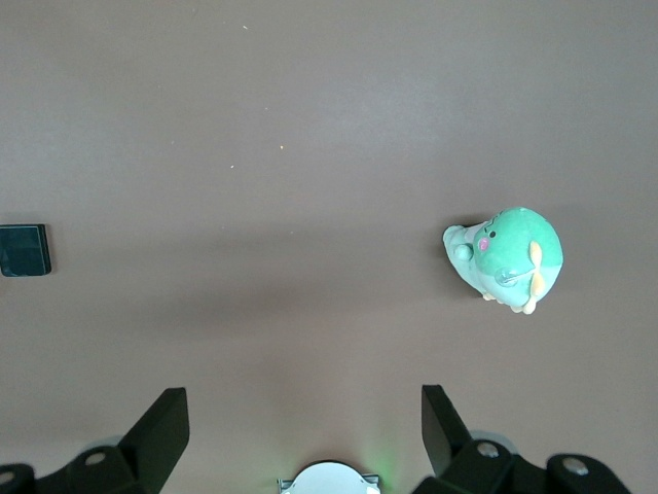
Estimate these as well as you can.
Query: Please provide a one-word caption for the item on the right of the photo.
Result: Plush
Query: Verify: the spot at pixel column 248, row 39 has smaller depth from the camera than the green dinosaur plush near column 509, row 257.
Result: No
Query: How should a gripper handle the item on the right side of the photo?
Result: It should be grasped gently around its body, as it appears to be soft and could be squashed.
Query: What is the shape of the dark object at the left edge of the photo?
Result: The visible part of the object is roughly rectangular.
